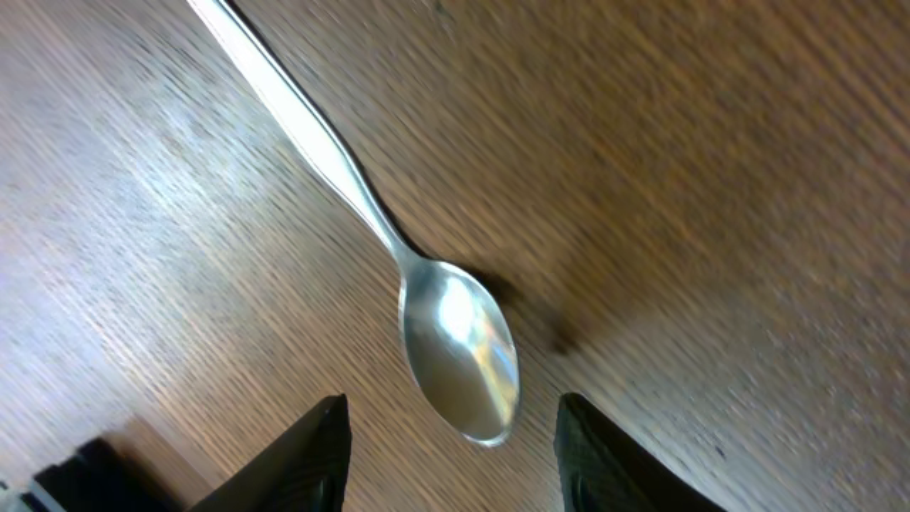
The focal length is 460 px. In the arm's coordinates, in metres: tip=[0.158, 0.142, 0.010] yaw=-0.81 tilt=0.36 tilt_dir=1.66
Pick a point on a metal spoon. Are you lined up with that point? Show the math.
Metal spoon: pixel (455, 342)
Where the gripper would land: (469, 389)
Gap right in the picture ≈ -0.004 m
Gap up in the picture ≈ 0.011 m
Picture right, in the arm's axes = (cos(yaw), sin(yaw)) = (cos(-0.81), sin(-0.81)) = (0.689, -0.724)
Picture up, in the arm's axes = (-sin(yaw), cos(yaw)) = (0.724, 0.689)
Move = gap right × picture right + gap up × picture up = -0.004 × (0.689, -0.724) + 0.011 × (0.724, 0.689) = (0.005, 0.010) m
Goal = tip + move = (0.158, 0.142) + (0.005, 0.010) = (0.163, 0.152) m
Length of the move = √(0.005² + 0.010²) = 0.011 m
Lined up (within 0.02 m)? 0.011 < 0.02, so yes
